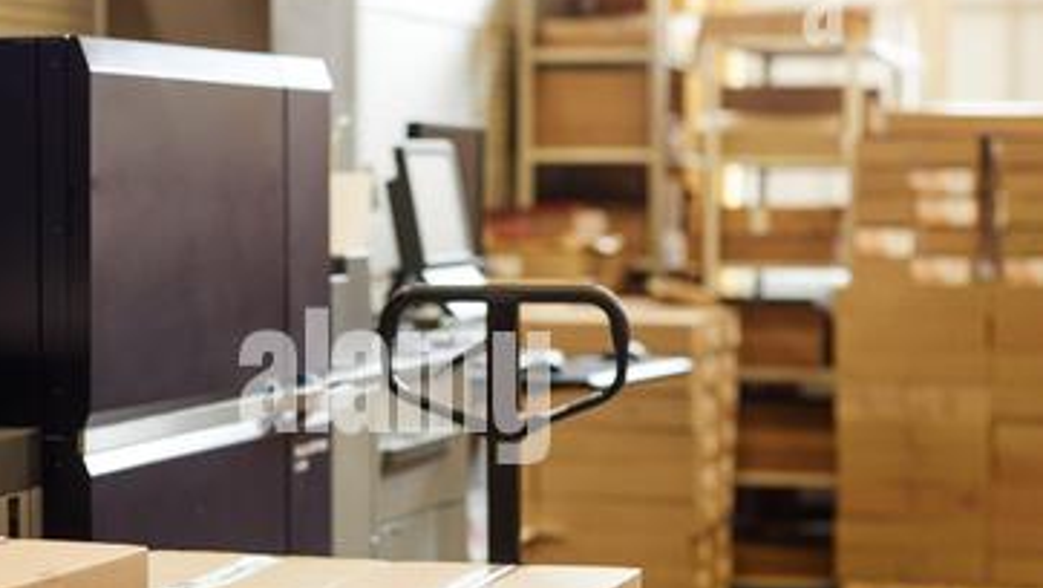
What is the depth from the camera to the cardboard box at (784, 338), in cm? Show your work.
Opposite edges: (741, 332), (832, 332)
True size across the line of sight ~ 32.5 cm
Size in pixels = 832 - 741 = 91 px
Focal length ~ 2390 px
Depth = focal length * true size / size in pixels = 2390 * 32.5 / 91 = 853.6 cm
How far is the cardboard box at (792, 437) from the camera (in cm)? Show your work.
Opposite edges: (737, 437), (834, 437)
True size across the line of sight ~ 34.4 cm
Size in pixels = 834 - 737 = 97 px
Depth = focal length * true size / size in pixels = 2390 * 34.4 / 97 = 847.6 cm
